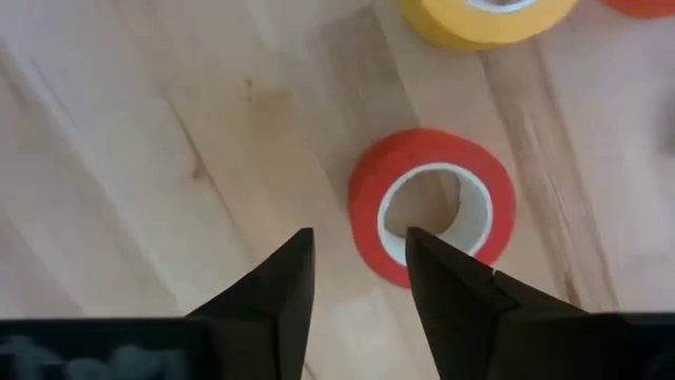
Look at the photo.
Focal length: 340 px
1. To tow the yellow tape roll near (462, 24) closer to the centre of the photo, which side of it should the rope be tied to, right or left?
left
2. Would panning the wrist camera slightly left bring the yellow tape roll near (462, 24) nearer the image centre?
no
